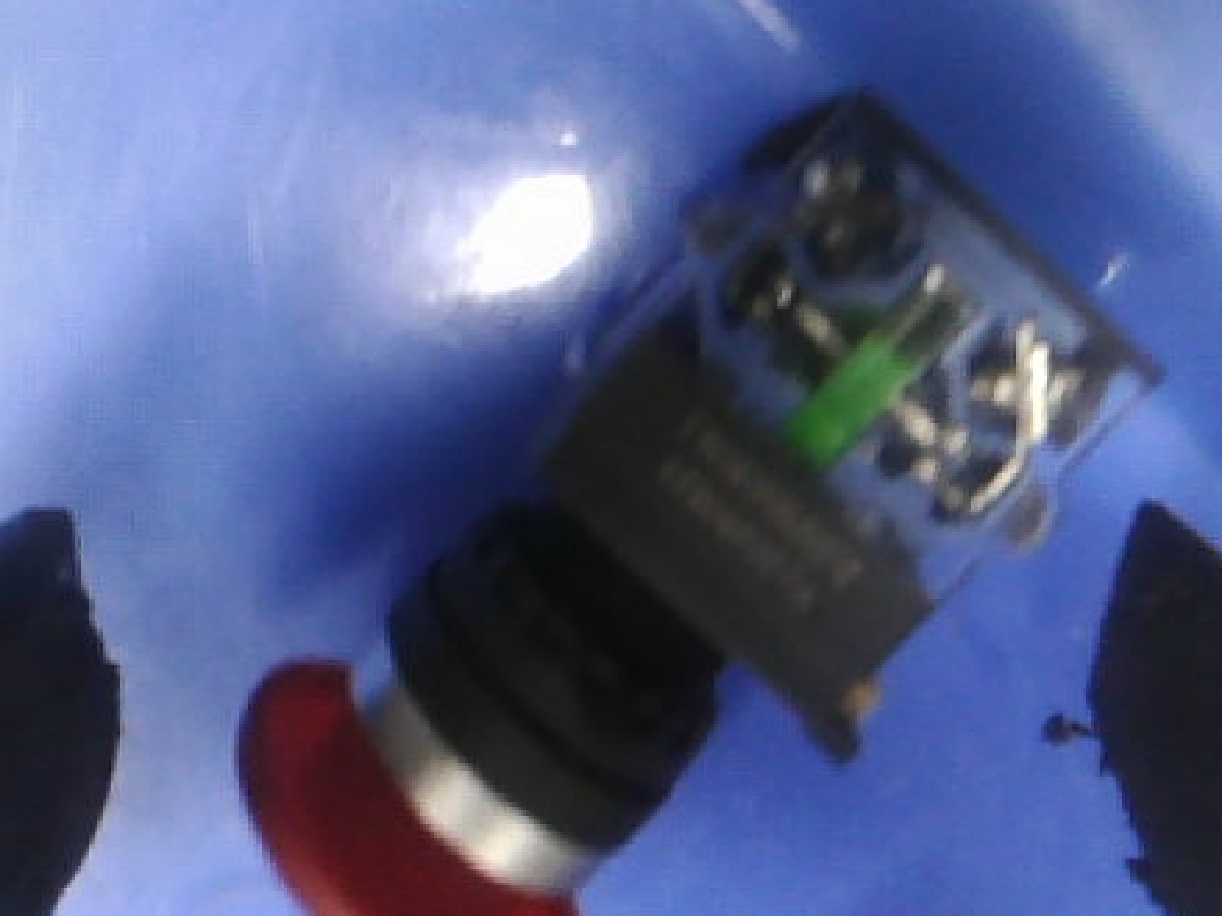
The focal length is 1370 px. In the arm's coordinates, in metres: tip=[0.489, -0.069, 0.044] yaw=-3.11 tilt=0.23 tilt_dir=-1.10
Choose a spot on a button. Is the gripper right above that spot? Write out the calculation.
Button: at (649, 630)
Spot straight below the gripper: (614, 710)
Offset right in the picture ~ 0.003 m
Offset up in the picture ~ 0.010 m
Picture right, in the arm's axes = (cos(yaw), sin(yaw)) = (cos(-3.11), sin(-3.11)) = (-1.000, -0.032)
Picture up, in the arm's axes = (-sin(yaw), cos(yaw)) = (0.032, -1.000)
Move = offset right * picture right + offset up * picture up = 0.003 * (-1.000, -0.032) + 0.010 * (0.032, -1.000) = (-0.003, -0.010) m
Target = tip + move = (0.489, -0.069) + (-0.003, -0.010) = (0.486, -0.079) m
Length of the move = sqrt((-0.003)**2 + (-0.010)**2) = 0.010 m
Lined up (within 0.02 m)? 0.010 < 0.02, so yes
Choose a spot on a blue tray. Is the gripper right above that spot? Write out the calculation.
Blue tray: at (146, 70)
Spot straight below the gripper: (614, 710)
Offset right in the picture ~ -0.045 m
Offset up in the picture ~ 0.051 m
Picture right, in the arm's axes = (cos(yaw), sin(yaw)) = (cos(-3.11), sin(-3.11)) = (-1.000, -0.032)
Picture up, in the arm's axes = (-sin(yaw), cos(yaw)) = (0.032, -1.000)
Move = offset right * picture right + offset up * picture up = -0.045 * (-1.000, -0.032) + 0.051 * (0.032, -1.000) = (0.047, -0.050) m
Target = tip + move = (0.489, -0.069) + (0.047, -0.050) = (0.536, -0.119) m
Length of the move = sqrt(0.047**2 + (-0.050)**2) = 0.069 m
Lined up (within 0.02 m)? 0.069 >= 0.02, so no
